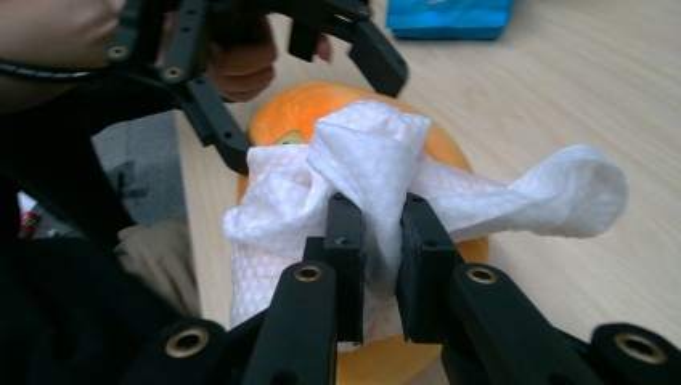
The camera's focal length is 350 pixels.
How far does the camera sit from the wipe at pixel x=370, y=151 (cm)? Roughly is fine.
roughly 8 centimeters
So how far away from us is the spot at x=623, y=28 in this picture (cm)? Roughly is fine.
roughly 30 centimeters
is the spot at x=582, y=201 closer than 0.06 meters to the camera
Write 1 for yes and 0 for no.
0
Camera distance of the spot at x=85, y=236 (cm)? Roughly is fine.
roughly 42 centimeters
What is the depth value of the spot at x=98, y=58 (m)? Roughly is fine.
roughly 0.26 meters
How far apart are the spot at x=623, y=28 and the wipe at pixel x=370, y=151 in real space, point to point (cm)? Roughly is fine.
roughly 35 centimeters
